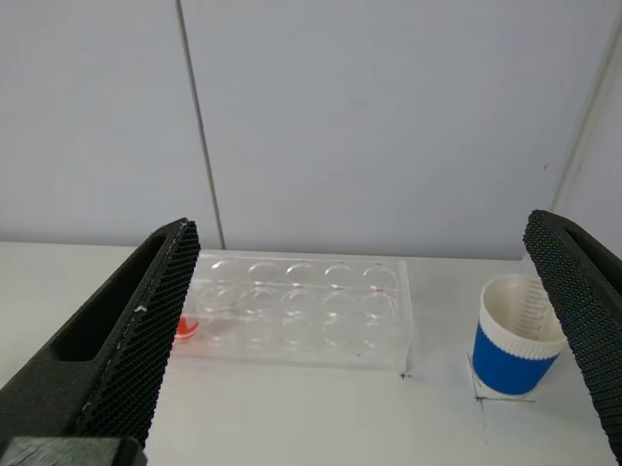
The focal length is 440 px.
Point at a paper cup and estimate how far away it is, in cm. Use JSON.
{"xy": [520, 341], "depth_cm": 32.7}
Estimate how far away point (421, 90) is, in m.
0.44
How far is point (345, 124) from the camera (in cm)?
46.1
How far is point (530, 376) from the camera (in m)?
0.36
